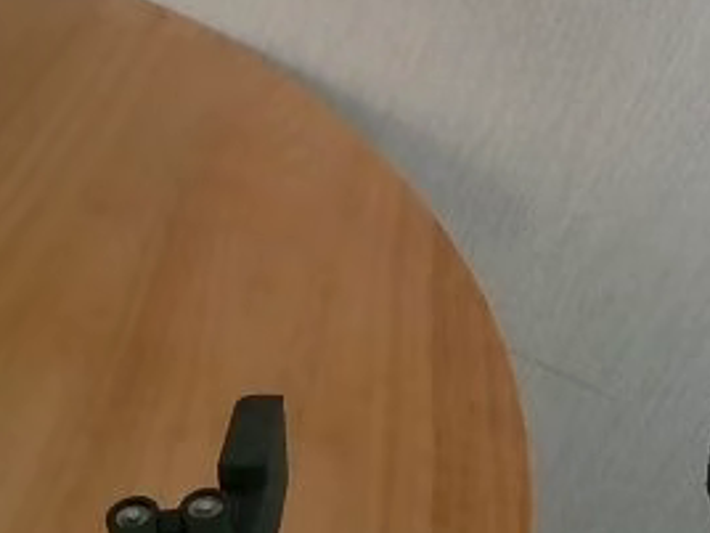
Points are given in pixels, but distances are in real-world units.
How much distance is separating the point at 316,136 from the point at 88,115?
111mm

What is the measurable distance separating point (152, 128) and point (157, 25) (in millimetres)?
111

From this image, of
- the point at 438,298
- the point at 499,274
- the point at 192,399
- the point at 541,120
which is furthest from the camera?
the point at 499,274

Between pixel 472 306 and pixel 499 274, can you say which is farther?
pixel 499 274

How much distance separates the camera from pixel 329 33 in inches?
22.31

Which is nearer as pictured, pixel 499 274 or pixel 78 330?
pixel 78 330

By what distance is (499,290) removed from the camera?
609 millimetres

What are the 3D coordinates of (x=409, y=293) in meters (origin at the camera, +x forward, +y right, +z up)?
(0.440, 0.023, -0.010)

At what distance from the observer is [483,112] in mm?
560

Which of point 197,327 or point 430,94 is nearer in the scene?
point 197,327

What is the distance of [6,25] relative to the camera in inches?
20.50

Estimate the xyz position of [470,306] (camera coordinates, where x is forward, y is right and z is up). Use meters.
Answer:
(0.444, 0.049, -0.016)

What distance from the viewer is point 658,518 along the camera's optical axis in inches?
25.60

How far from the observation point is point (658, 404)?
0.61 m

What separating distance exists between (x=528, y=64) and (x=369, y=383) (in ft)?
0.75

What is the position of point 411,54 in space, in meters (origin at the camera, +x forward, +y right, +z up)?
(0.557, 0.031, 0.115)

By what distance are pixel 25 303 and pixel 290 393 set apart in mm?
96

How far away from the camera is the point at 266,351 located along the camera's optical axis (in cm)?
38.6

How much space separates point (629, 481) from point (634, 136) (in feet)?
0.74

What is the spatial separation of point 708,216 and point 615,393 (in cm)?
12.8

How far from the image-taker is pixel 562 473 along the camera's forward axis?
2.154 ft

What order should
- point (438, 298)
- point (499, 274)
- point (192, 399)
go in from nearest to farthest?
point (192, 399) → point (438, 298) → point (499, 274)

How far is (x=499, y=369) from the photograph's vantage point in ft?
1.36
